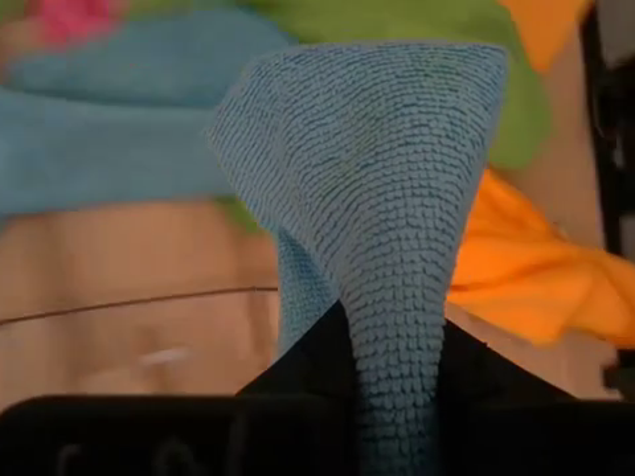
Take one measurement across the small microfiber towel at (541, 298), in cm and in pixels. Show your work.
True size ≈ 9.1 cm
Edge pixels: (517, 335), (577, 244)
Size in the image = sqrt((577 - 517)^2 + (335 - 244)^2) = 109 px
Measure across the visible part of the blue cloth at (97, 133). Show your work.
True size ≈ 9.8 cm
Edge pixels: (74, 49), (116, 202)
Size in the image = sqrt((116 - 74)^2 + (202 - 49)^2) = 159 px
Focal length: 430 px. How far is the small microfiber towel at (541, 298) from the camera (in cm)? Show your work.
Depth = focal length * true size / size in the image = 430 * 9.1 / 109 = 35.9 cm
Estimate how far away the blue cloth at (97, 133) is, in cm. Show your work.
Depth = focal length * true size / size in the image = 430 * 9.8 / 159 = 26.5 cm
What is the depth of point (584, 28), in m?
0.38
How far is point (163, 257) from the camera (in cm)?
31.9
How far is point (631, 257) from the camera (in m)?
0.42
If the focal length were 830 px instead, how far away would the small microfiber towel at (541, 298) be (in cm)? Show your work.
Depth = focal length * true size / size in the image = 830 * 9.1 / 109 = 69.3 cm
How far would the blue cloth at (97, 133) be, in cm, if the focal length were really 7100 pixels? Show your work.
Depth = focal length * true size / size in the image = 7100 * 9.8 / 159 = 437.6 cm
